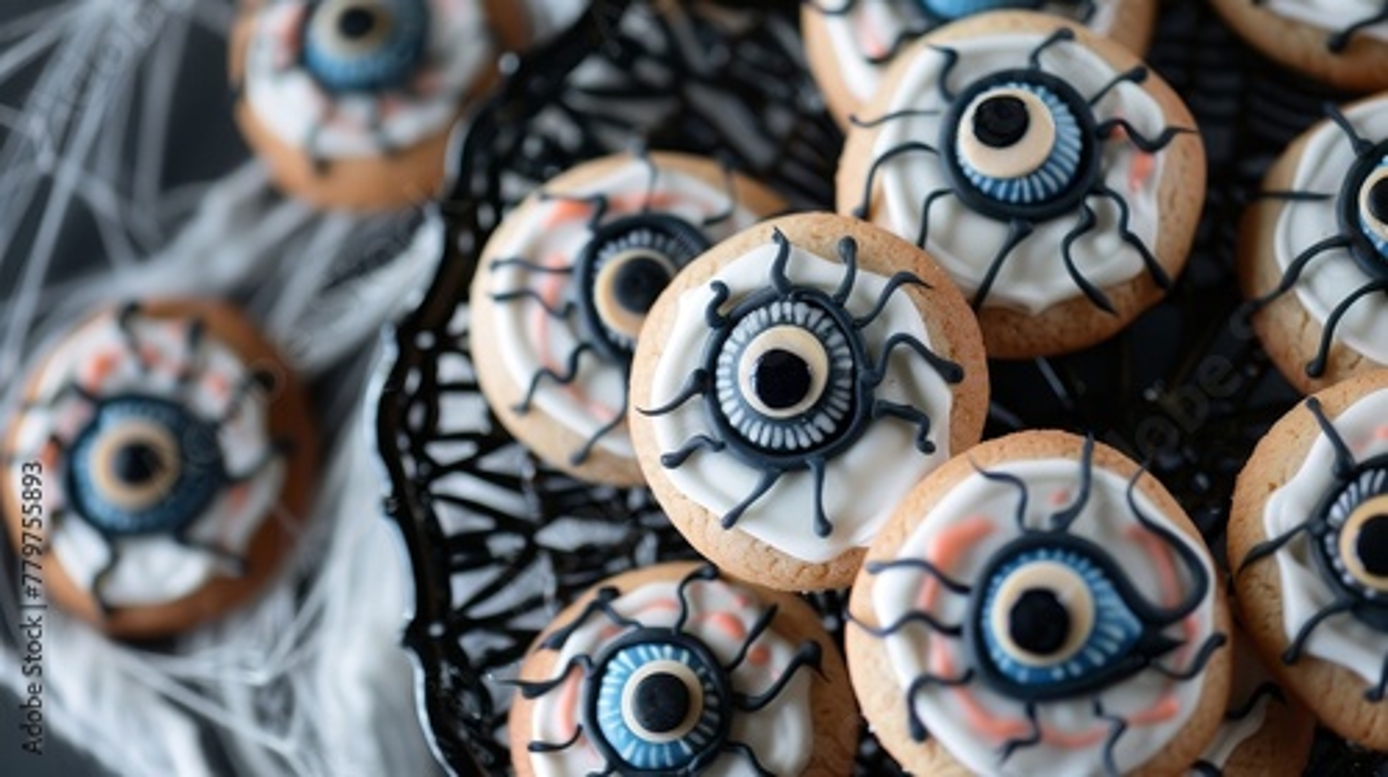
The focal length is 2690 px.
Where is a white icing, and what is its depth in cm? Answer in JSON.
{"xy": [845, 470], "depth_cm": 48.2}
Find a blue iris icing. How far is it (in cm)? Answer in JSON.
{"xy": [142, 467], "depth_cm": 60.8}
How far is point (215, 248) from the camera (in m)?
0.681
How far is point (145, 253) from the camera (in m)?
0.679
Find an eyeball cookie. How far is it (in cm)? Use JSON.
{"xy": [803, 395], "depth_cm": 47.4}
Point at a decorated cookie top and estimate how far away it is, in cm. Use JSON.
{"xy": [1022, 162], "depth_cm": 49.3}
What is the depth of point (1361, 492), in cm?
46.4
